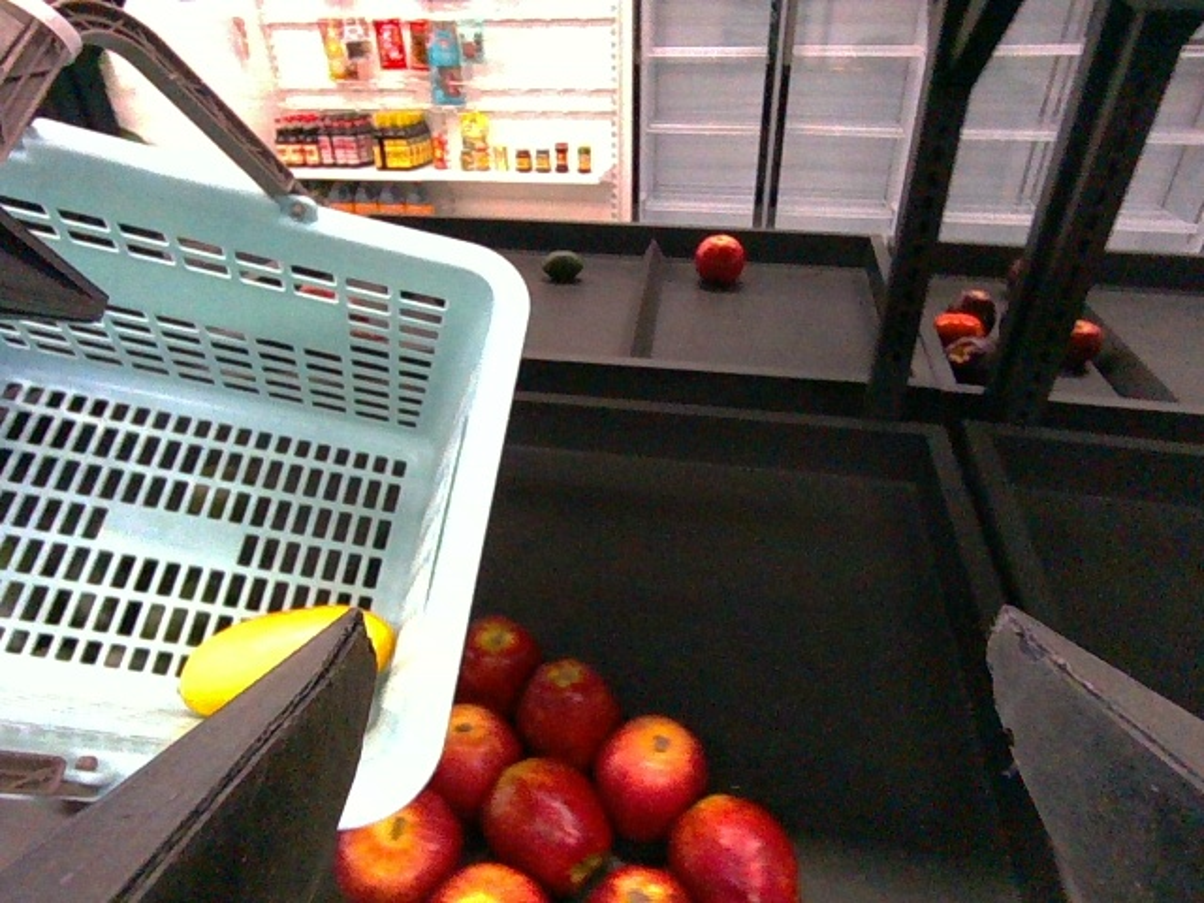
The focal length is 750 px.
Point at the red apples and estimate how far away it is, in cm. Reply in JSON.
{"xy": [565, 712], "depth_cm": 53.4}
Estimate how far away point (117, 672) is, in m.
0.455
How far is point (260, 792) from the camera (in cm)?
7.2
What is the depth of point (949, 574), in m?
0.747
